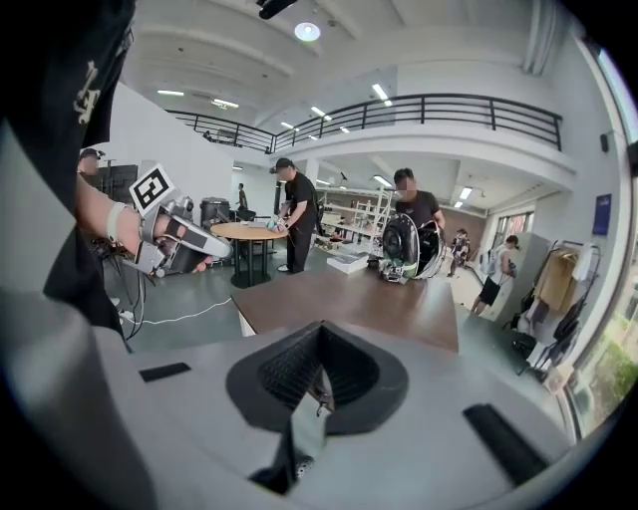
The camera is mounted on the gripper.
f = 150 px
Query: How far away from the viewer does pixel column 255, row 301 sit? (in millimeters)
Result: Roughly 532 mm.
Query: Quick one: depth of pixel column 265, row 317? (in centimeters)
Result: It's about 46.7 cm away.
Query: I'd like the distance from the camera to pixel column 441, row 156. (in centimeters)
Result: Depth: 193.8 cm.
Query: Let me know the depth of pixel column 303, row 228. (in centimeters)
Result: It's about 200.2 cm away.
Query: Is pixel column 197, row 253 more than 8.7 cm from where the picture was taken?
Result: yes
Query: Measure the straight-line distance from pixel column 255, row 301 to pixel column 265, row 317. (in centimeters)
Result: roughly 9.6 cm
